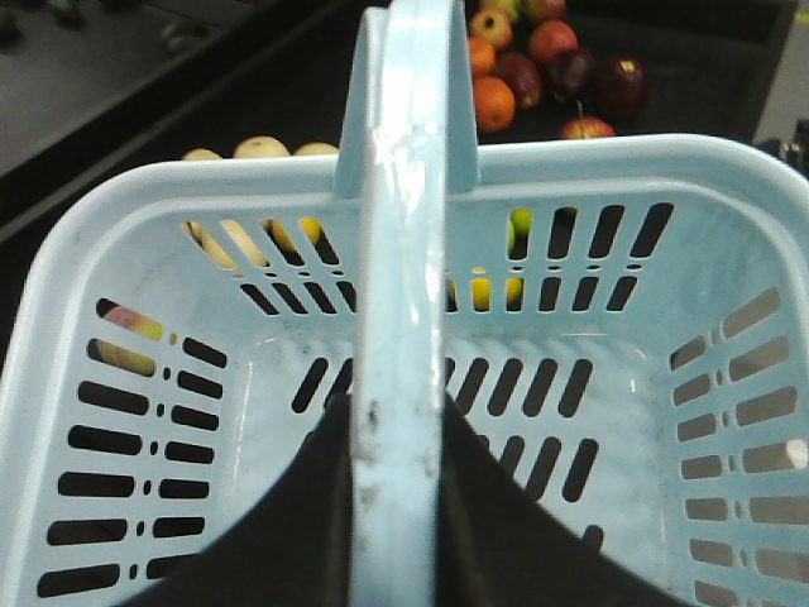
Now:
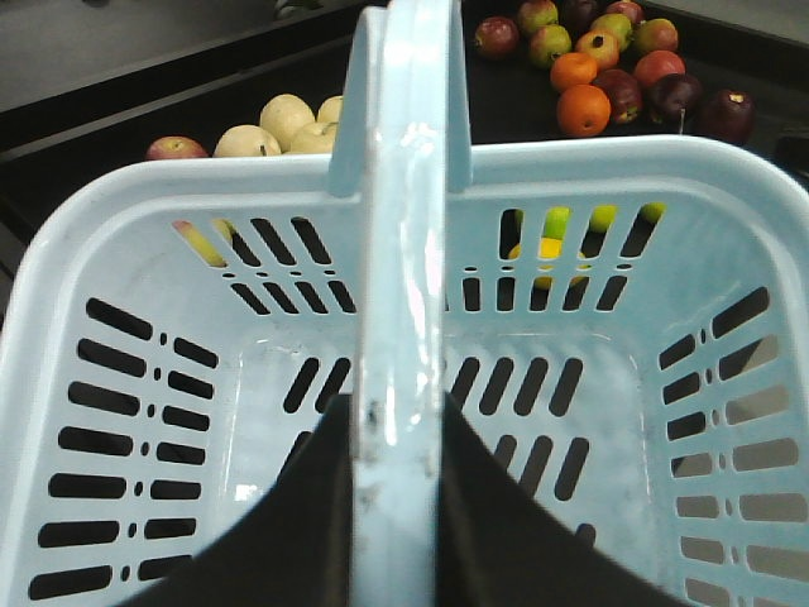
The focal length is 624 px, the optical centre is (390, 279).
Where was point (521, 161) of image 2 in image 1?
moved
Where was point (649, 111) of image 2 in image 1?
[550, 91]
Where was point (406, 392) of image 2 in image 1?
moved
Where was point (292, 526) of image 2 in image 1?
on the gripper
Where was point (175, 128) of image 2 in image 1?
hidden
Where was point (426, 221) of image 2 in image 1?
moved
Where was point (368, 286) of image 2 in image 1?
moved
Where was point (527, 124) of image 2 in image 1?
hidden
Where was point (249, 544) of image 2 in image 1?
on the gripper
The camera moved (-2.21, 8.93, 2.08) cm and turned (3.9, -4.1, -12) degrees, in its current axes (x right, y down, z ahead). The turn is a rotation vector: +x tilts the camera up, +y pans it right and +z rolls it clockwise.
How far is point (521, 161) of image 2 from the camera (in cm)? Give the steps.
In image 1: it moved, so can't triangulate
Estimated depth: about 21.6 cm
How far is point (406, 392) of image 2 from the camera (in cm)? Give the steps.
In image 1: it moved, so can't triangulate
Estimated depth: about 9.6 cm
